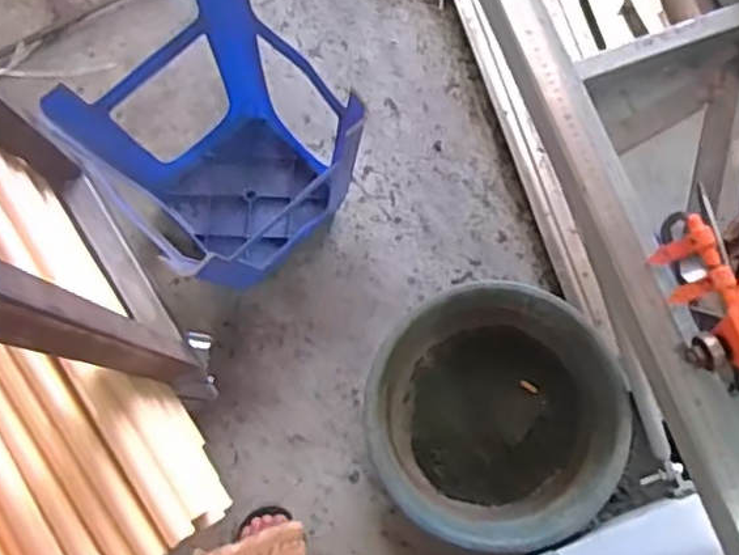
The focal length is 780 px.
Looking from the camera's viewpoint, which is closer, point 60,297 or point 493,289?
point 60,297

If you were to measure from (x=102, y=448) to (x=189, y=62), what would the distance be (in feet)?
2.977

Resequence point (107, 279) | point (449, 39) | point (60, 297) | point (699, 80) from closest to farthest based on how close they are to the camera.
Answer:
point (60, 297)
point (699, 80)
point (107, 279)
point (449, 39)

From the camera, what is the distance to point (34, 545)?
76.0 centimetres

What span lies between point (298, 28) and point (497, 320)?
2.235 feet

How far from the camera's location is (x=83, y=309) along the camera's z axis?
62.1 centimetres

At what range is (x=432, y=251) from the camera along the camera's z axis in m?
1.398

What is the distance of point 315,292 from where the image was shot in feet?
4.633

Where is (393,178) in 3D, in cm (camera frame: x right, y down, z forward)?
(4.3, -18.2, 142.7)

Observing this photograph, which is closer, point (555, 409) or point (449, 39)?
point (555, 409)

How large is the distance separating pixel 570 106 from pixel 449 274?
631mm

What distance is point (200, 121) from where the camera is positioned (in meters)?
1.462

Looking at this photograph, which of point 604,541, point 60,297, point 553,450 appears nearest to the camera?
point 60,297

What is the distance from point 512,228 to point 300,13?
58.2cm

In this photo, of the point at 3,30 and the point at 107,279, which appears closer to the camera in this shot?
the point at 107,279

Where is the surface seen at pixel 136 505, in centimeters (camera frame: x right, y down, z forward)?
(-22.6, 22.0, 77.2)

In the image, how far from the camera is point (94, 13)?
1.460 meters

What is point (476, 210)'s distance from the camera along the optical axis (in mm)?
1410

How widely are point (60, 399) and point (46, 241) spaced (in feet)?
0.742

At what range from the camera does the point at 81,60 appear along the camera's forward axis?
1.487 metres

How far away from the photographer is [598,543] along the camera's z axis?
118.7cm

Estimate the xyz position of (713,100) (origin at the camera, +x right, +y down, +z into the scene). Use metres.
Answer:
(0.368, -0.190, 0.835)

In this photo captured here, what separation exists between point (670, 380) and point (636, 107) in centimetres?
29.1
